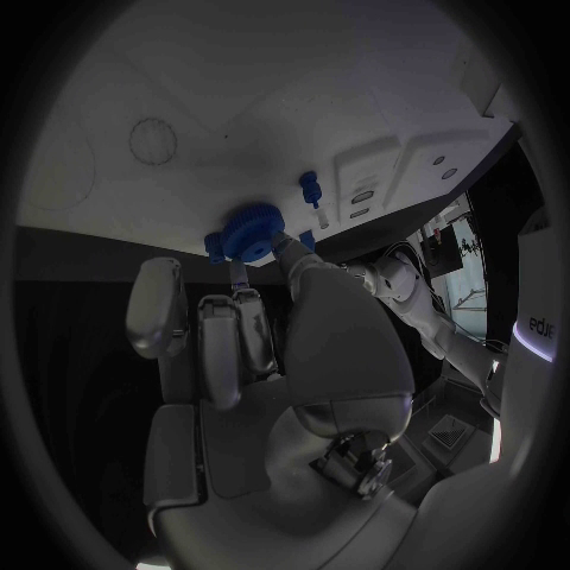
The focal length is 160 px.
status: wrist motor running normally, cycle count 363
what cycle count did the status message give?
363 cycles
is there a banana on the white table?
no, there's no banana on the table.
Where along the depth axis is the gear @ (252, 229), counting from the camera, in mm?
Approximately 132 mm
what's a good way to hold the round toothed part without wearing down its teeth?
grip it gently by its flat faces
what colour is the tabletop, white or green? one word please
white
